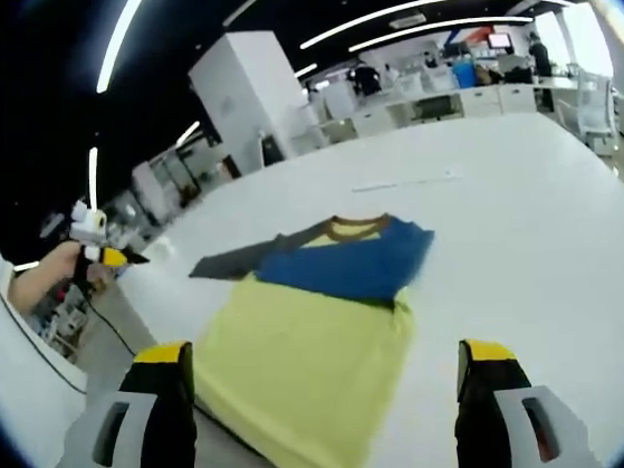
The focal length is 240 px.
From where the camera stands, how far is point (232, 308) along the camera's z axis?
1.370ft

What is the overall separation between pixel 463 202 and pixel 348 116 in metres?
2.322

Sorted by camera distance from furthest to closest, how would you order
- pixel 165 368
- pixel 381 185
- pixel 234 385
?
pixel 381 185, pixel 234 385, pixel 165 368

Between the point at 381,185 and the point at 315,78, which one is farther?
the point at 315,78

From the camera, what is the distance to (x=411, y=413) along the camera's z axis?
6.26 inches

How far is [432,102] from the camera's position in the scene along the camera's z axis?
2.563 metres

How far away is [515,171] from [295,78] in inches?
143.74

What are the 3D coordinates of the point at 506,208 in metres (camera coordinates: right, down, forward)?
(0.330, -0.047, 0.304)

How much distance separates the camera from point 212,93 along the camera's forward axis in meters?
2.830

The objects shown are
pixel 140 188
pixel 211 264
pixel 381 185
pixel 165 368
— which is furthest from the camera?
pixel 140 188

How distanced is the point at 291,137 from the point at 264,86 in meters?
0.831

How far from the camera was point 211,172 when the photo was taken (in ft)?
18.518

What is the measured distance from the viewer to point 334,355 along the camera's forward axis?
0.833 feet

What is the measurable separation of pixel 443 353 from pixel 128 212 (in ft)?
21.415

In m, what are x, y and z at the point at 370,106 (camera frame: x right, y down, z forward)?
(0.619, -1.404, 2.284)

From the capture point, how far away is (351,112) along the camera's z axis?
2.358 metres

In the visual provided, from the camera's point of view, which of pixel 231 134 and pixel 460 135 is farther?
pixel 231 134

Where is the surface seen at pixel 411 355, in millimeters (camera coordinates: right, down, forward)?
(104, 129, 211)

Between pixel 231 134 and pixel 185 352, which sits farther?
pixel 231 134

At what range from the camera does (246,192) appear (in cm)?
119.3

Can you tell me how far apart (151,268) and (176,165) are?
5660 mm

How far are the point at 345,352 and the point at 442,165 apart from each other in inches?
19.97

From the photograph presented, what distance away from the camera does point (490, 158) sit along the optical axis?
0.449 metres
